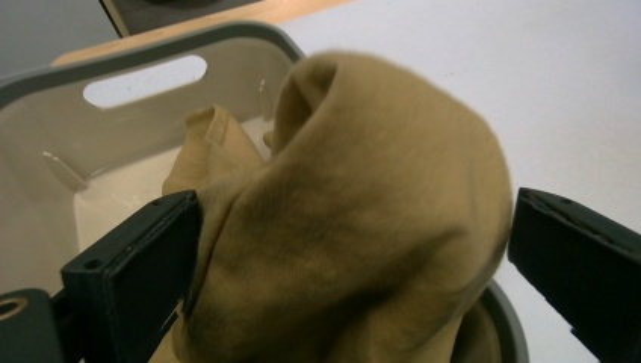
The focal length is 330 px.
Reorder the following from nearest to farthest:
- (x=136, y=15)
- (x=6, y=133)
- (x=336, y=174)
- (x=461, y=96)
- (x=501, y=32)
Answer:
(x=336, y=174), (x=6, y=133), (x=461, y=96), (x=501, y=32), (x=136, y=15)

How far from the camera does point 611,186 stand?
26.6 cm

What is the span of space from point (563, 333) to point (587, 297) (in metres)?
0.18

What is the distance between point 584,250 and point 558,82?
35.4cm

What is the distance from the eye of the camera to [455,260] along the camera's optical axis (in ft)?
0.23

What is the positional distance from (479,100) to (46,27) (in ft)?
4.67

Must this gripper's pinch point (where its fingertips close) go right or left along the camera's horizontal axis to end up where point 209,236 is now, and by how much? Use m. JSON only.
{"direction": "left", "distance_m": 0.038}

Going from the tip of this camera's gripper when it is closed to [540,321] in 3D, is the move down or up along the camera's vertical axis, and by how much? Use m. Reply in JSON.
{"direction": "down", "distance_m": 0.082}

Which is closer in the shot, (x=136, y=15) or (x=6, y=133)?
(x=6, y=133)

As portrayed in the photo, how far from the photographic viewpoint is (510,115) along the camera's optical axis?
31.1 cm

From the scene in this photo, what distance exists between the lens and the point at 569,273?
0.07 m

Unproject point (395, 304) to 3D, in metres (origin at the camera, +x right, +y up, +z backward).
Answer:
(0.017, -0.028, -0.075)

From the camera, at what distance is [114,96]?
0.840 ft

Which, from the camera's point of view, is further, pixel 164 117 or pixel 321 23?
pixel 321 23

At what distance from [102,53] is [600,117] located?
54.2 centimetres

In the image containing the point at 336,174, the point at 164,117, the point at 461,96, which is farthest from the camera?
the point at 461,96

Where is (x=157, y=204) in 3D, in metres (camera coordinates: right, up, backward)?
(-0.040, -0.006, -0.080)

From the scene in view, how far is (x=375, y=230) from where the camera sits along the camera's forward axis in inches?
2.64

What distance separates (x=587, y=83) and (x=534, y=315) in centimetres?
26.6

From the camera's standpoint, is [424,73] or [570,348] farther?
[424,73]

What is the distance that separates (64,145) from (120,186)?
0.150 ft

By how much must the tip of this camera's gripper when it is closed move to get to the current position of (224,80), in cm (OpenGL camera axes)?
(-8.6, 8.8, -14.7)

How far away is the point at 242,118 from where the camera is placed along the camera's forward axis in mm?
292

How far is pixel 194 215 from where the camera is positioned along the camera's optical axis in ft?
0.27

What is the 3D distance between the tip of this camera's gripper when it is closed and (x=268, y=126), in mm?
198

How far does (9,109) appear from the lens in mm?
199

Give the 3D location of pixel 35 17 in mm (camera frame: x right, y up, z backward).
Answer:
(-944, 544, -1080)
